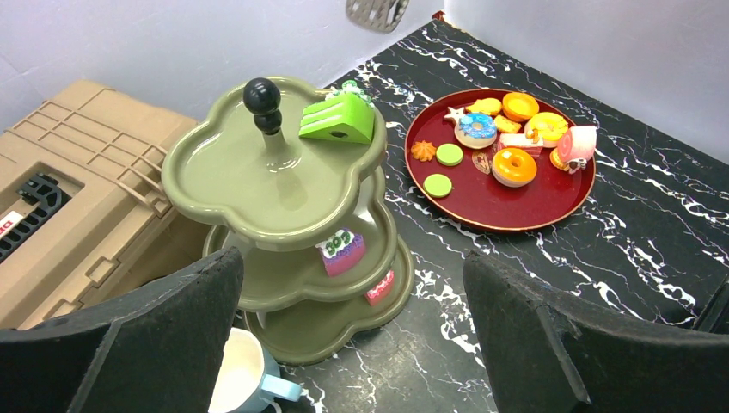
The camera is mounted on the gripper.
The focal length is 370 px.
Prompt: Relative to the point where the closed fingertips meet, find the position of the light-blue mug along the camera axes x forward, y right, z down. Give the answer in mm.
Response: [218, -105, 156]

